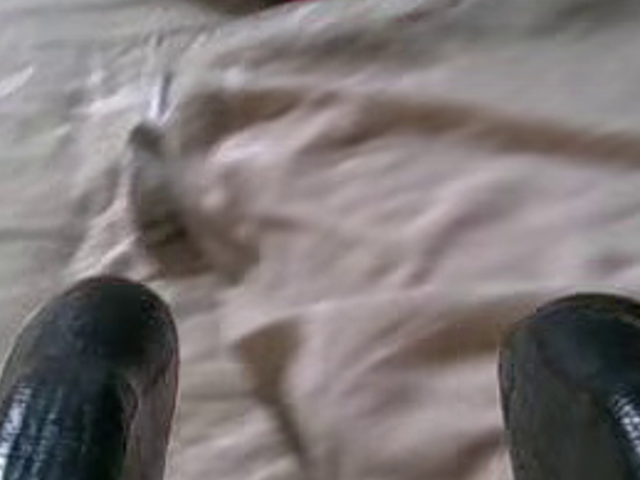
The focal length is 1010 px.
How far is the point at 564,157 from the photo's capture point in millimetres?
470

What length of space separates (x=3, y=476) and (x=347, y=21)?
52.4cm

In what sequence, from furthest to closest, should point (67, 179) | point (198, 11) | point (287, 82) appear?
point (198, 11)
point (67, 179)
point (287, 82)

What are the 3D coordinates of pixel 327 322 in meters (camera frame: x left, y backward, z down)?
(-0.003, -0.417, 0.035)

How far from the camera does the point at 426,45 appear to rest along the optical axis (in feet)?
1.81

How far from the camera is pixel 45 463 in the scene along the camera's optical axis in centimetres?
6.4

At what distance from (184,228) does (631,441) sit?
1.757 ft

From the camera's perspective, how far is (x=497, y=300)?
38.7 centimetres

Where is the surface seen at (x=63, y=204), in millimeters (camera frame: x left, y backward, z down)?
(167, -647, -23)

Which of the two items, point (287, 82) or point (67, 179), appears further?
point (67, 179)

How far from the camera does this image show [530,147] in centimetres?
47.9

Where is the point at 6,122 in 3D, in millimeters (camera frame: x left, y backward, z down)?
(227, -720, -85)

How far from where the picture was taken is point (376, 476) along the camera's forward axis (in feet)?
1.20

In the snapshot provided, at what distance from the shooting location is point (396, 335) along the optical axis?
0.40 meters

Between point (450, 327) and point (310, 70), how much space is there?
0.21m

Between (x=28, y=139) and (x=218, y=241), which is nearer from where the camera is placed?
(x=218, y=241)

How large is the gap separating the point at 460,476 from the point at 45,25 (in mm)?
595

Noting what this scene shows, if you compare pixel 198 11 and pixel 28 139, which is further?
pixel 198 11

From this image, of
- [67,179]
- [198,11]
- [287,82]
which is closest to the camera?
[287,82]

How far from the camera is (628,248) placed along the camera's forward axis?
41.9 cm

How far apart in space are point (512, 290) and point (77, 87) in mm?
461

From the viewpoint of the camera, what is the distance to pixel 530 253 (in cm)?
42.4

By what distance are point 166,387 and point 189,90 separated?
49.5 centimetres
